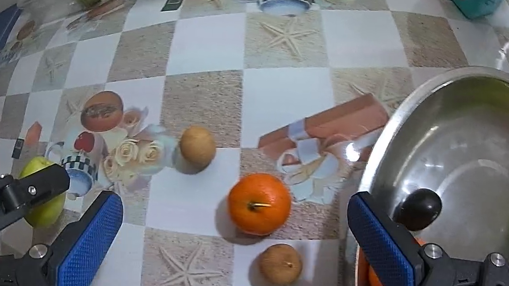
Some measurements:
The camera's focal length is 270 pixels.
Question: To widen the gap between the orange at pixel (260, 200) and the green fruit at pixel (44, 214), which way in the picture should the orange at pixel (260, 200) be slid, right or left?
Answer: right

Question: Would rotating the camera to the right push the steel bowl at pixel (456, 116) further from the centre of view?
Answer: no

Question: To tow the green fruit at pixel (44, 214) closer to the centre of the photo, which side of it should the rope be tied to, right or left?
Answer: right

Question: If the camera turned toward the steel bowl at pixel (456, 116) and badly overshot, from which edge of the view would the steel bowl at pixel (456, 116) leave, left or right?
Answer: left

